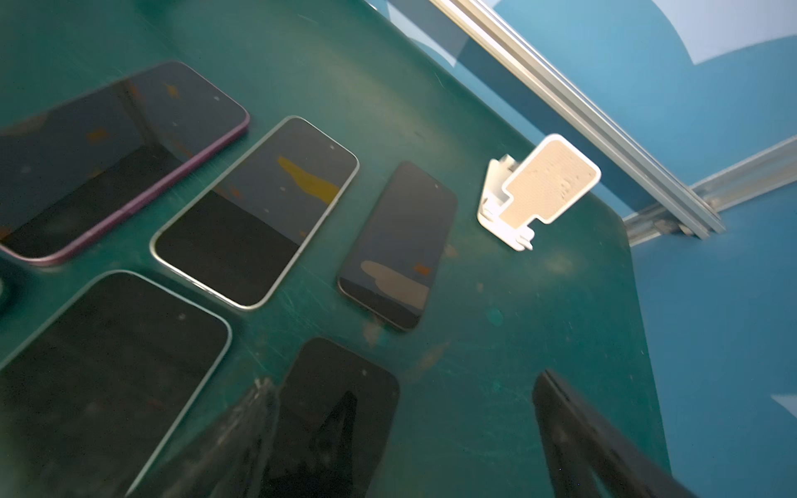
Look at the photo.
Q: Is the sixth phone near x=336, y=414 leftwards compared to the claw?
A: yes
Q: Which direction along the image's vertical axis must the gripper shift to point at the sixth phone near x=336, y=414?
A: down
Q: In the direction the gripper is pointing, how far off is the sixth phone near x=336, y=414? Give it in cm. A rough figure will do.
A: 4cm
